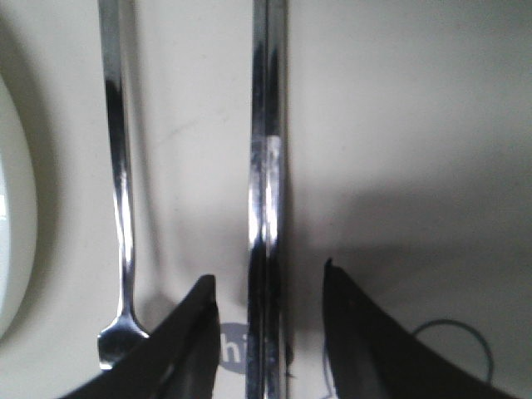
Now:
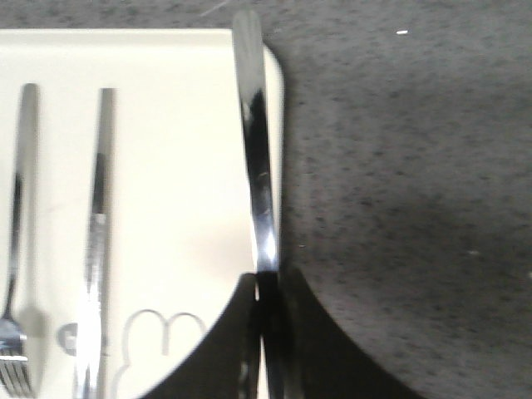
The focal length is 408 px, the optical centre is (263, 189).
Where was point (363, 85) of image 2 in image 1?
out of view
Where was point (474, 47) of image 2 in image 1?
out of view
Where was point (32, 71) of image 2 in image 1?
out of view
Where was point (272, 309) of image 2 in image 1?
on the gripper
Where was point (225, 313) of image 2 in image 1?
on the gripper
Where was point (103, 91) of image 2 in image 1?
out of view
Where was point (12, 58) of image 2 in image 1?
out of view
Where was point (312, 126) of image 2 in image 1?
out of view
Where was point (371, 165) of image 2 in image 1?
out of view
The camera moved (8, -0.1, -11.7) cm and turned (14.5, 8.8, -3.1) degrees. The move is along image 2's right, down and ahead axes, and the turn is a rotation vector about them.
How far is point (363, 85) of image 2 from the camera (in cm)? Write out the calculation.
In image 1: out of view, so can't triangulate
Depth ≈ 22.8 cm
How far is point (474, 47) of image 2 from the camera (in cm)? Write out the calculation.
In image 1: out of view, so can't triangulate
Depth ≈ 22.0 cm
